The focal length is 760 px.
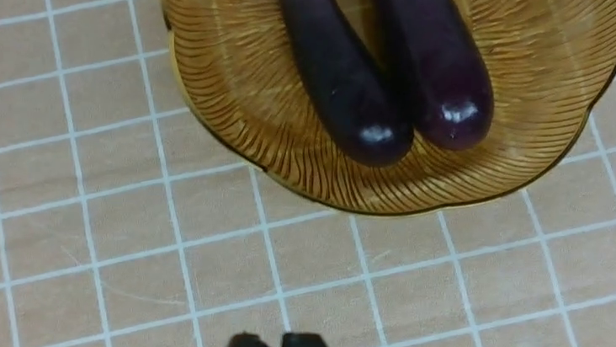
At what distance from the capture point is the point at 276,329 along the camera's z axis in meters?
0.400

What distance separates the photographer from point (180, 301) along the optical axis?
0.402 meters

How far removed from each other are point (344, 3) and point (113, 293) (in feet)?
0.693

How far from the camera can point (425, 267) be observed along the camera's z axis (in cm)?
41.0

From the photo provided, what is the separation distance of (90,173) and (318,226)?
5.17 inches

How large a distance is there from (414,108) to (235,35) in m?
0.116

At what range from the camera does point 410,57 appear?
0.399 metres

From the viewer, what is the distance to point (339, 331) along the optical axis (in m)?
0.400

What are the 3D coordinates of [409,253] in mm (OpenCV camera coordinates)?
(54, 43, 411)

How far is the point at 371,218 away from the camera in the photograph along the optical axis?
41.6 cm

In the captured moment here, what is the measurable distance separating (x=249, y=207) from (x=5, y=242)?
5.35 inches

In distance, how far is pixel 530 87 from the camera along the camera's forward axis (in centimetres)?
43.0

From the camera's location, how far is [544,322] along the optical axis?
405 mm

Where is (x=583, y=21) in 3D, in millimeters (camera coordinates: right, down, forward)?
(148, -81, 424)

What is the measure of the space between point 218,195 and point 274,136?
0.045 metres

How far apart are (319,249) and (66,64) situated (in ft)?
0.600

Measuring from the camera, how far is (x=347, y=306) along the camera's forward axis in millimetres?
404

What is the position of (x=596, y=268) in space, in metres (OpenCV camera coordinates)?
(0.152, 0.050, 0.413)
